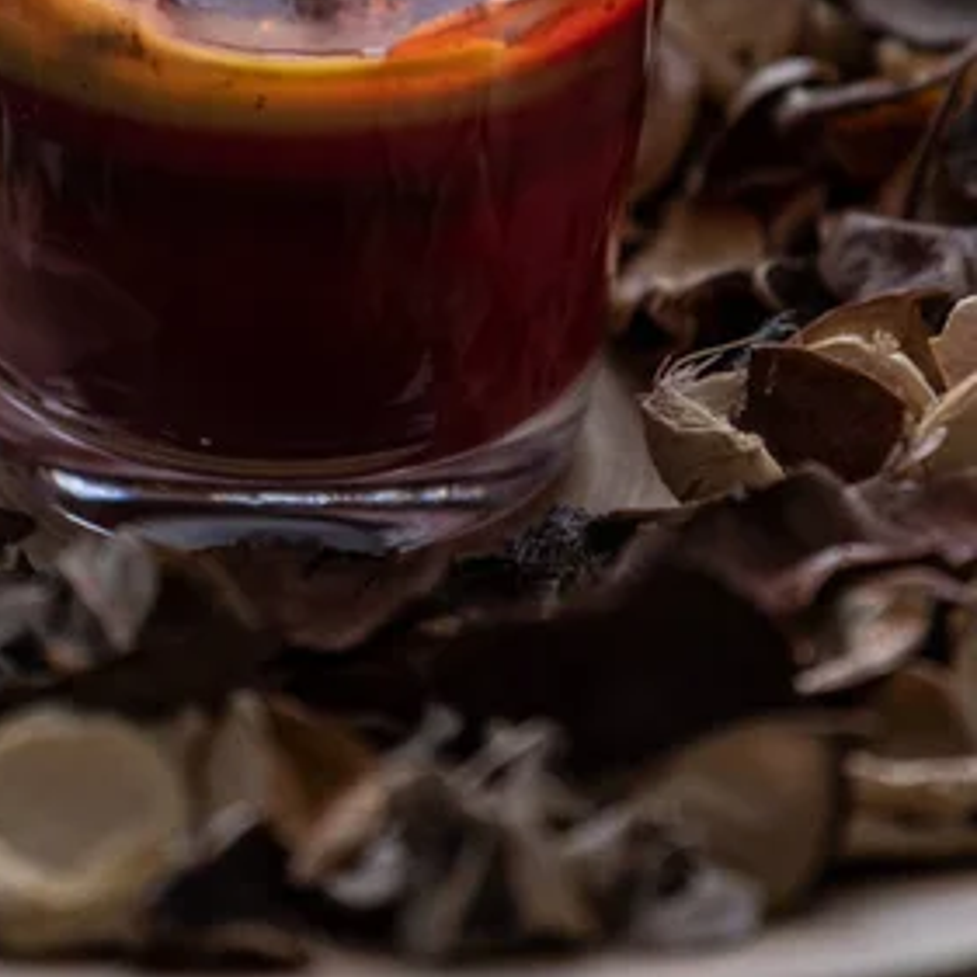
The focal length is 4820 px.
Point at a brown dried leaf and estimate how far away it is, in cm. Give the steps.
Location: (620, 665)
Edge pixels: (418, 686), (787, 648)
Span in pixels = √((787 − 418)² + (686 − 648)²) = 371 px
Physical span ≈ 2.5 cm
Distance = focal length × physical span ÷ span in pixels = 4820 × 2.5 ÷ 371 = 32.5 cm
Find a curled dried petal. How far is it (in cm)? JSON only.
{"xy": [50, 836], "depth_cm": 31.6}
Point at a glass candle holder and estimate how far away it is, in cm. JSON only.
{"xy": [265, 43], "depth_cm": 34.6}
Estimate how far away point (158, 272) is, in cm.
35.8
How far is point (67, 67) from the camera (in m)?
0.353
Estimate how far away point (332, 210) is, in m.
0.353
